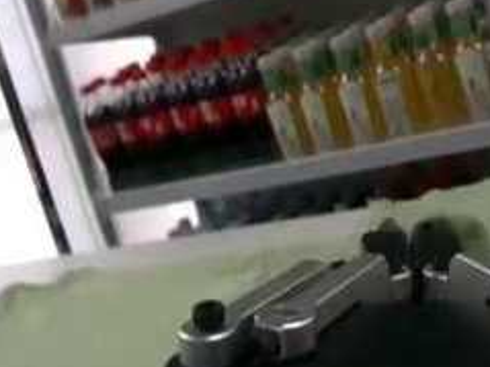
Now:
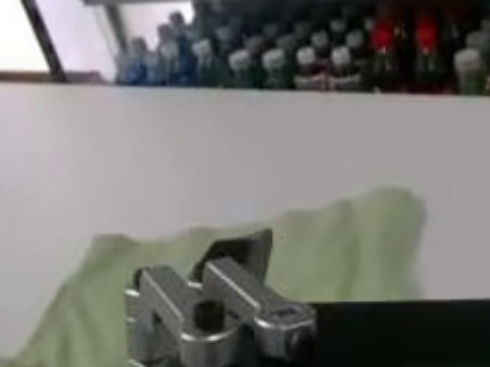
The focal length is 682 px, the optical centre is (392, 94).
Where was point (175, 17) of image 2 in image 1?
[183, 222]
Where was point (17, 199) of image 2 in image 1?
[130, 314]
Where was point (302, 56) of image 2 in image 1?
hidden
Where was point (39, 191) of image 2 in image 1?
[148, 306]
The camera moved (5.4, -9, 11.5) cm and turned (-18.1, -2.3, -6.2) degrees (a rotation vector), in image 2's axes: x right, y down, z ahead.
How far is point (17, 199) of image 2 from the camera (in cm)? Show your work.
Match in image 1: (130, 314)
Lens distortion: small
Corrected for the turn = (130, 314) rotated by (18.1, 2.3, 6.2) degrees = (162, 64)
Parallax in x = 162 - 17 = 145 px
Pixels from centre = 162 - 392 = -230 px
Depth = (focal length · move right - pixels from centre · move ahead) / parallax = (682 · 5.4 - (-230) · 11.5) / 145 = (3682.8 - (-2645)) / 145 = 6327.8 / 145 = 43.6 cm
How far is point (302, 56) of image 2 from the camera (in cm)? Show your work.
Match in image 1: hidden, so can't triangulate
Depth ≈ 115.7 cm
